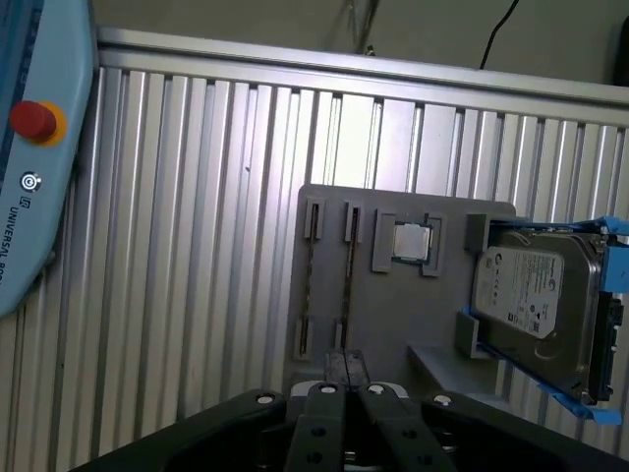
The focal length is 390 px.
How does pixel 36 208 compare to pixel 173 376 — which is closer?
pixel 36 208

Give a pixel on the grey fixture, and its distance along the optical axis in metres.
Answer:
(403, 315), 0.368 metres

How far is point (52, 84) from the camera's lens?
0.318m

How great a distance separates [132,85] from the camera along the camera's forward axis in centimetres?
35.8

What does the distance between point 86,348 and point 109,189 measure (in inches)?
6.02

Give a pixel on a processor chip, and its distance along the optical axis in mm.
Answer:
[411, 240], 357 mm

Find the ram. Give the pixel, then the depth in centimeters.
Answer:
[347, 283], 36.1 centimeters

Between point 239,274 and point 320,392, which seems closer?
point 320,392

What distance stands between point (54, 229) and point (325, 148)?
24.8cm

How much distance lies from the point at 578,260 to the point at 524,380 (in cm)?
20.1

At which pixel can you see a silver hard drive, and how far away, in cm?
[536, 294], 27.0 cm

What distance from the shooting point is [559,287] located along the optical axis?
0.248 metres

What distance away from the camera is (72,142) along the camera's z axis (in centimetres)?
32.4

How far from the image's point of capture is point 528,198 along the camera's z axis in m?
0.373

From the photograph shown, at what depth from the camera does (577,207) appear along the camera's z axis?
37.4 centimetres

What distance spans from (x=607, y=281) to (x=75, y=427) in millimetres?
453

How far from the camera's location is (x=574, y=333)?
9.13 inches

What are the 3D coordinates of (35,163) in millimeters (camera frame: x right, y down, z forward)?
(-233, -64, 321)

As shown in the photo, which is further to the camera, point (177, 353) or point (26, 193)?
point (177, 353)

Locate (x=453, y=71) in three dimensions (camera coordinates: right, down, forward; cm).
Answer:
(13.1, -15.9, 36.4)

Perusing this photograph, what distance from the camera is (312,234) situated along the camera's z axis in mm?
349

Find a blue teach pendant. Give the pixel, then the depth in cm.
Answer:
(39, 148), 32.0 cm
